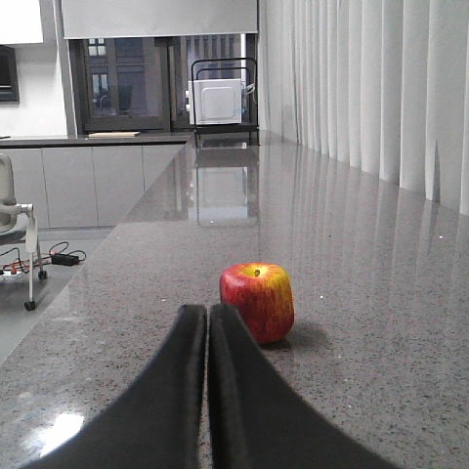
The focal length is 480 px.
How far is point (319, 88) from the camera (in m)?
2.057
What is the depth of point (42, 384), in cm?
39.1
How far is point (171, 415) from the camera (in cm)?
7.6
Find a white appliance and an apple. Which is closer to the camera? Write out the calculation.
White appliance: pixel (215, 100), depth ≈ 287.2 cm
Apple: pixel (258, 300), depth ≈ 41.7 cm
Depths: 41.7 < 287.2
Answer: apple
